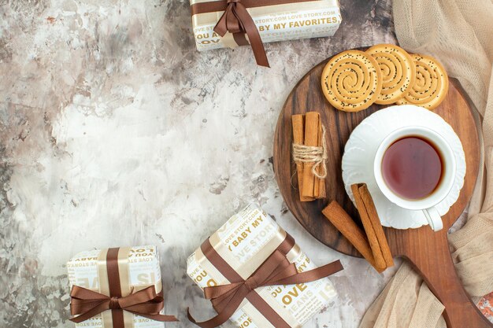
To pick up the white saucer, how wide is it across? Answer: Around 0.137m.
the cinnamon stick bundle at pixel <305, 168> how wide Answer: Around 0.035m.
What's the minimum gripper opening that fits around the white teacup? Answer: Around 0.087m.
